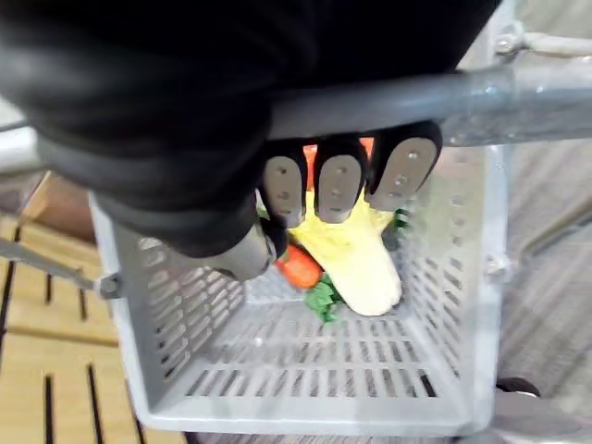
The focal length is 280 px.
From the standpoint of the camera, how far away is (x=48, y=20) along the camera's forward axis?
36 mm

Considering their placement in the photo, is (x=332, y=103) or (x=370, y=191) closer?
(x=332, y=103)

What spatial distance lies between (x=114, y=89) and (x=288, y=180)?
0.164ft

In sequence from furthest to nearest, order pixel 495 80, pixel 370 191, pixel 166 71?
pixel 370 191, pixel 495 80, pixel 166 71

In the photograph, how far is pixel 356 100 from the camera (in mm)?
66

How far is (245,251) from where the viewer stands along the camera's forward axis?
89mm

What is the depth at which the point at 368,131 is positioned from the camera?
7.7 cm

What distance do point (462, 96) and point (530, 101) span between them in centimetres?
1.6

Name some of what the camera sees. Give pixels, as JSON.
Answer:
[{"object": "pale yellow leafy vegetable", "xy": [358, 267]}]

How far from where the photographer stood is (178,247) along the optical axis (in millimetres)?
75

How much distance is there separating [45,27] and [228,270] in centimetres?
7.5

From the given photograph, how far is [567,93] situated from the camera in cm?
6.2

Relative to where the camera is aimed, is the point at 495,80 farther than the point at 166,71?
Yes

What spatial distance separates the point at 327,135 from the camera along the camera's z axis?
3.01 inches

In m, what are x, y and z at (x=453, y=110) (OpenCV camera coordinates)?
(0.039, -0.029, 0.066)

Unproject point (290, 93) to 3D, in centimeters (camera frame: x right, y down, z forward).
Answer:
(0.1, -3.3, 6.6)

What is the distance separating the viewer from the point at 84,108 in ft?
0.144
